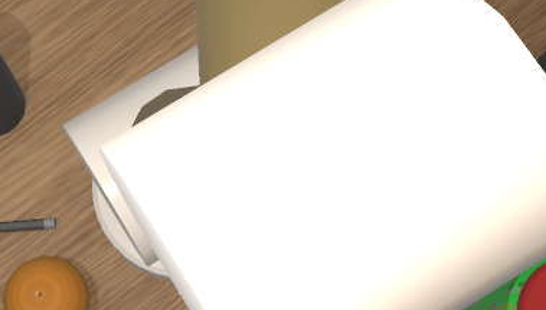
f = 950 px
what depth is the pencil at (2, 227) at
0.729m
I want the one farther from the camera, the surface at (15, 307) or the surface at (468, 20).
the surface at (15, 307)
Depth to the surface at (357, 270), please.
0.273m
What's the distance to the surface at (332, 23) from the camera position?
0.306m
